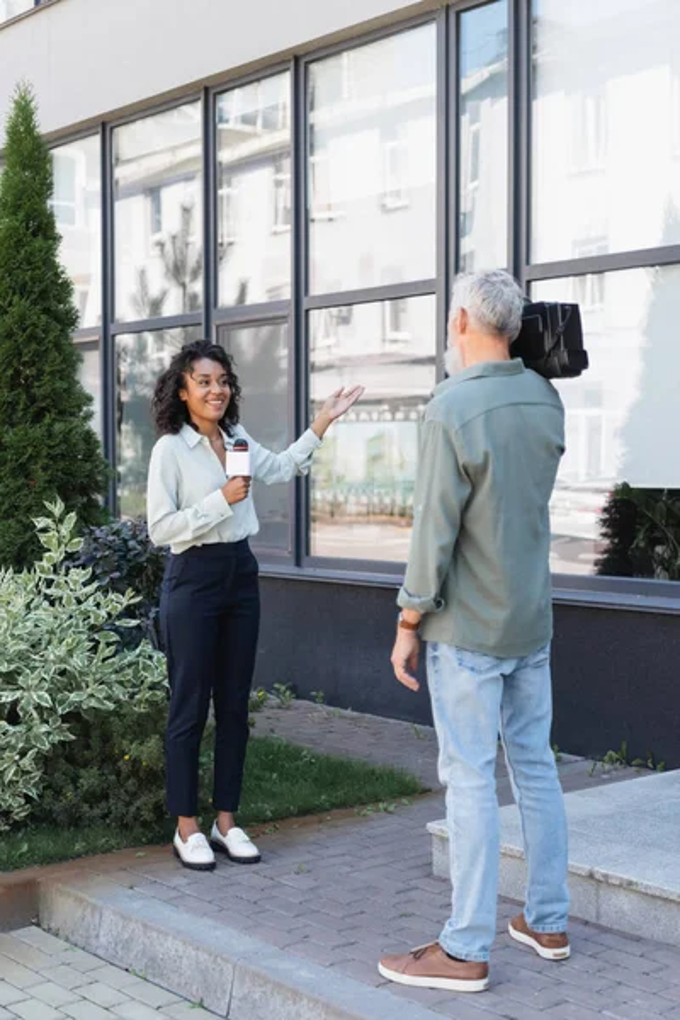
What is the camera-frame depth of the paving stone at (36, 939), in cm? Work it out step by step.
Opposite edges: (5, 942), (68, 946)
True size across the line of sight ≈ 22.6 cm
Size in pixels = sqrt((68 - 5)^2 + (946 - 942)^2) = 63 px
Focal length ≈ 1410 px
Depth = focal length * true size / size in pixels = 1410 * 22.6 / 63 = 505.8 cm
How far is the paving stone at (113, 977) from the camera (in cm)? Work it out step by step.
Opposite edges: (84, 975), (137, 981)
True size across the line of sight ≈ 17.7 cm
Size in pixels = sqrt((137 - 84)^2 + (981 - 975)^2) = 53 px
Depth = focal length * true size / size in pixels = 1410 * 17.7 / 53 = 470.9 cm
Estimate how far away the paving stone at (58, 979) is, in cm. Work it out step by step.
Opposite edges: (39, 981), (85, 974)
True size across the line of sight ≈ 15.5 cm
Size in pixels = sqrt((85 - 39)^2 + (981 - 974)^2) = 47 px
Depth = focal length * true size / size in pixels = 1410 * 15.5 / 47 = 465.0 cm
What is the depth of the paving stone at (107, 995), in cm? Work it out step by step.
Opposite edges: (84, 986), (121, 1005)
True size across the line of sight ≈ 13.3 cm
Size in pixels = sqrt((121 - 84)^2 + (1005 - 986)^2) = 42 px
Depth = focal length * true size / size in pixels = 1410 * 13.3 / 42 = 446.5 cm
